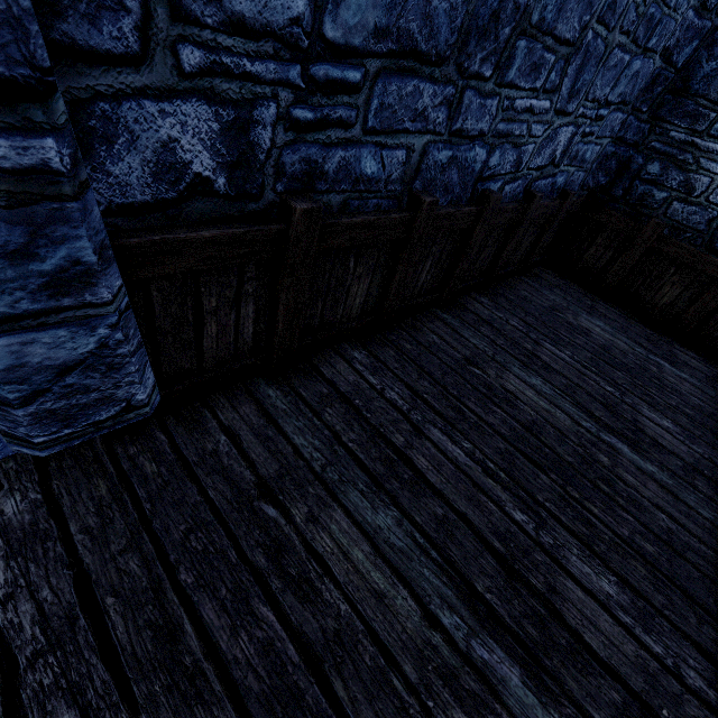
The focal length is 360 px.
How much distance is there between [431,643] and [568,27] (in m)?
3.64

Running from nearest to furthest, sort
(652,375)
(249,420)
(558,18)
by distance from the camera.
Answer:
(249,420) → (558,18) → (652,375)

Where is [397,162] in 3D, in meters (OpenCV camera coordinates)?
(0.22, -1.14, 2.08)

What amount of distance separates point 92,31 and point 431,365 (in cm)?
250

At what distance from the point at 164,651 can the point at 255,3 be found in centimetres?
223

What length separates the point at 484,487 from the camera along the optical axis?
84.9 inches

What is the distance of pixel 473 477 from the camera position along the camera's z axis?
2189mm

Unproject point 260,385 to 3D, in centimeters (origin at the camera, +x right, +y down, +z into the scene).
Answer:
(-62, 17, 228)

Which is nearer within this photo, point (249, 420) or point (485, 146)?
point (249, 420)

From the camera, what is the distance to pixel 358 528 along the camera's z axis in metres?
1.78

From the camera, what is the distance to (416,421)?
2404mm

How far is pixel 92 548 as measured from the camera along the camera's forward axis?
1.44 meters

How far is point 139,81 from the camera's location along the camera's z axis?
110 cm

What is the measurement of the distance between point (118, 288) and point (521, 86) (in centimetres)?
276

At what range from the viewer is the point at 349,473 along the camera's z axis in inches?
78.0

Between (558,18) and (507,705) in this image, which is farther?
(558,18)

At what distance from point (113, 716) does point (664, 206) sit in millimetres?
6664

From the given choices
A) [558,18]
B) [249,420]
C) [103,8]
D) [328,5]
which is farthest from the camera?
[558,18]

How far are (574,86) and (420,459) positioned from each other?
322 centimetres

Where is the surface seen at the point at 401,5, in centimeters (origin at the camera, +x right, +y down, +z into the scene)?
(18, -149, 151)

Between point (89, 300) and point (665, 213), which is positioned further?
point (665, 213)

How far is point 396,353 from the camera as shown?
2883 mm

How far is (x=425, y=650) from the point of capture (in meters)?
1.48
